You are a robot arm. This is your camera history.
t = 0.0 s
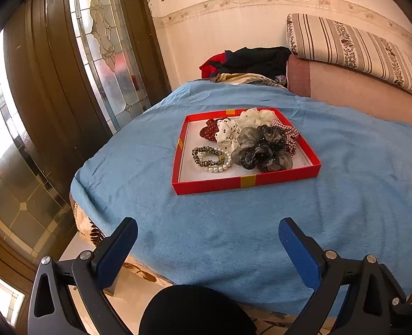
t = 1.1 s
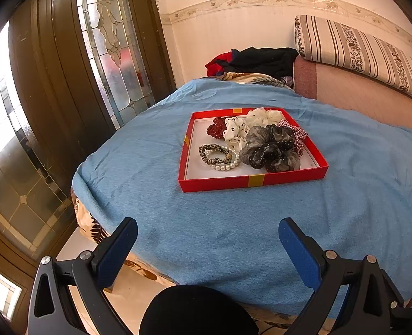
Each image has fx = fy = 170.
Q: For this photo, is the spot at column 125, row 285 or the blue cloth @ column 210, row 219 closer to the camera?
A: The blue cloth @ column 210, row 219.
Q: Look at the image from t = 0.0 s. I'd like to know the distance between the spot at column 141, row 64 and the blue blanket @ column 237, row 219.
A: Around 111.5 cm.
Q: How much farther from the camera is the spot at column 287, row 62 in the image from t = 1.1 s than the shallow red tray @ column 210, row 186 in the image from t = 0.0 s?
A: 35.6 cm.
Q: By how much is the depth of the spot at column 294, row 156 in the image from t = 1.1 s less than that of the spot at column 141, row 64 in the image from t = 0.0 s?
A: 63.9 cm.
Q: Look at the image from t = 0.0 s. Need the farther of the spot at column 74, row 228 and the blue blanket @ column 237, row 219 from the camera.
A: The spot at column 74, row 228.
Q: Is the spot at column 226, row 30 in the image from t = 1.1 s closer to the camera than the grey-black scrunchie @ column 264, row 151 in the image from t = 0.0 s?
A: No.
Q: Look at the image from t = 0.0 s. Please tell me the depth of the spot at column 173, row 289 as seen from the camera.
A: Around 16.0 cm.
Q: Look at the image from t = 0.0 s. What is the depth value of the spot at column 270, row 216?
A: Around 22.2 cm.
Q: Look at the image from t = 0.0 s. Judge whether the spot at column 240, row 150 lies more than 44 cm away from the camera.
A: No.
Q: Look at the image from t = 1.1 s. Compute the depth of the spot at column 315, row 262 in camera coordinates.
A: Around 5.7 cm.
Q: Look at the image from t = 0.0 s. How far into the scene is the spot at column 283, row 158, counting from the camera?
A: Around 25.9 cm.
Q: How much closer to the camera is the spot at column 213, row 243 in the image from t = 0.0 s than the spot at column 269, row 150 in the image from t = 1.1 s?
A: 3.6 cm.
